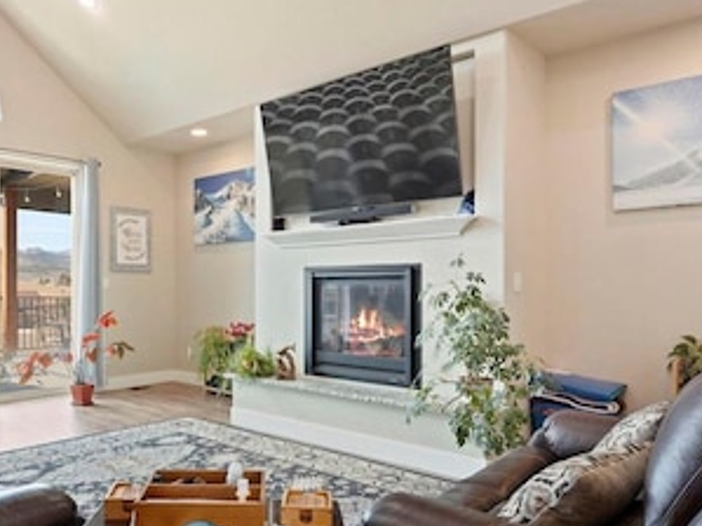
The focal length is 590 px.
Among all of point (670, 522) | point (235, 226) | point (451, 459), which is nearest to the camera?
point (670, 522)

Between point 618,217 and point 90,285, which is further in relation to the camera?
point 90,285

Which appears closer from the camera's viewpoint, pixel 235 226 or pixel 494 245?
pixel 494 245

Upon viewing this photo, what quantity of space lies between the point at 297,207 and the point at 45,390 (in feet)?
10.3

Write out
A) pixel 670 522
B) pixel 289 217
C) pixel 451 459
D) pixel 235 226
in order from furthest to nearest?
pixel 235 226
pixel 289 217
pixel 451 459
pixel 670 522

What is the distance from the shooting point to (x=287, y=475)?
3.29m

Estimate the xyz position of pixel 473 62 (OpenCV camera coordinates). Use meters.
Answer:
(0.69, -1.21, 3.96)

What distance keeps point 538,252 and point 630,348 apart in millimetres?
787

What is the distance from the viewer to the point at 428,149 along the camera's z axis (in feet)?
12.9

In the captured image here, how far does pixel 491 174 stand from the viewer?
12.6ft

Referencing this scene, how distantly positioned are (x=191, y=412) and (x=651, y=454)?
13.1 ft

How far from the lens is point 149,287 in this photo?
6.19 meters

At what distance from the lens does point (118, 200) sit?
592 centimetres

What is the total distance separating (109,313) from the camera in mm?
5608

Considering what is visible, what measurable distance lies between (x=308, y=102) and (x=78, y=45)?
2.22m

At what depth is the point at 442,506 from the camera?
1362mm

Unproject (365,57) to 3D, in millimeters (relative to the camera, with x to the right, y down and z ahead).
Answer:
(37, -1360, 4193)

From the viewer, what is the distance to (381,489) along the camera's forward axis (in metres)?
3.16

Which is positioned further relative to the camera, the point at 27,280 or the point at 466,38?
the point at 27,280

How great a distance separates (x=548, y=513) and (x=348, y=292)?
3138 mm

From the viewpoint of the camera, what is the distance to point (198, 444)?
3782 millimetres

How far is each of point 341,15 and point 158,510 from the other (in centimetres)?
360

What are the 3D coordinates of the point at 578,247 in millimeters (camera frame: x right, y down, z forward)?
(1390, -70, 4144)
